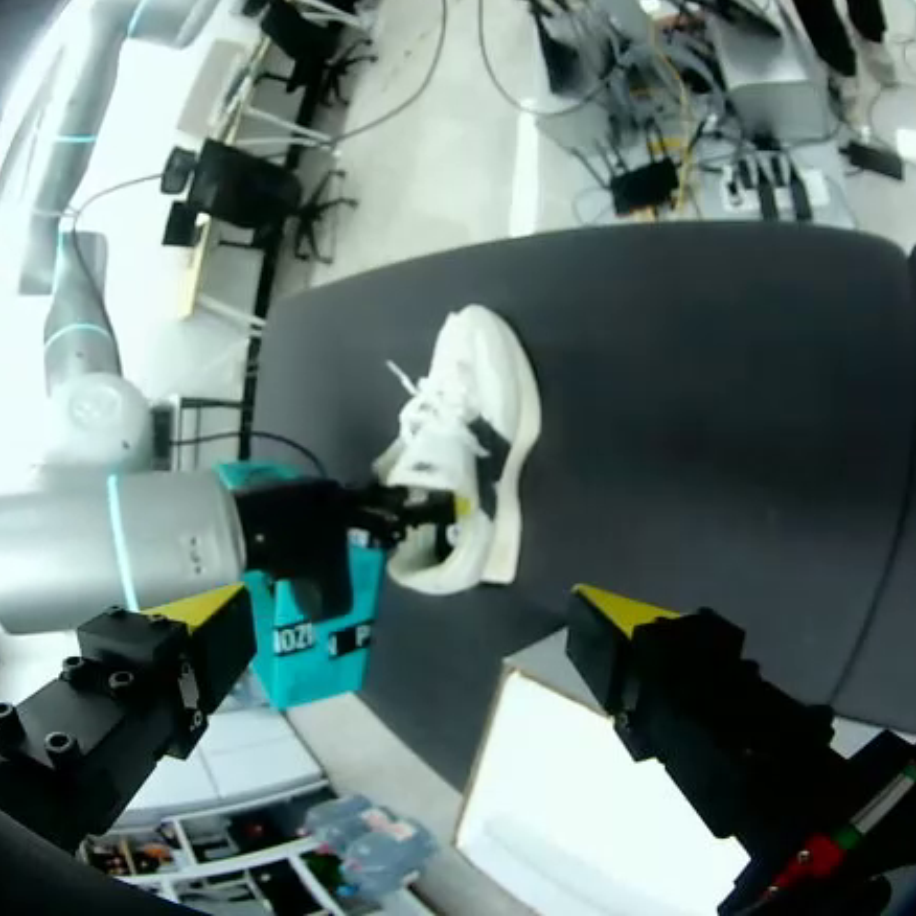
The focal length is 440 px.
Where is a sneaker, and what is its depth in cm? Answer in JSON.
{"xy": [469, 423], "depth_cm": 40.7}
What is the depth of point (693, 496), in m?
0.293
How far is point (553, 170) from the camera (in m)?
1.272
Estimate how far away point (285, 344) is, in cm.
94.2
